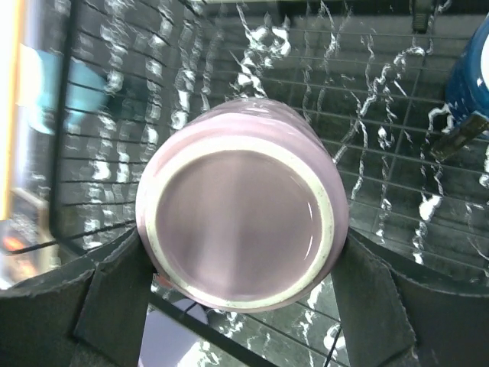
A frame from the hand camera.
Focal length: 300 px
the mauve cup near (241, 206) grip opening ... 3.1 in
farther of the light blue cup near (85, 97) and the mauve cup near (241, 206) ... the light blue cup
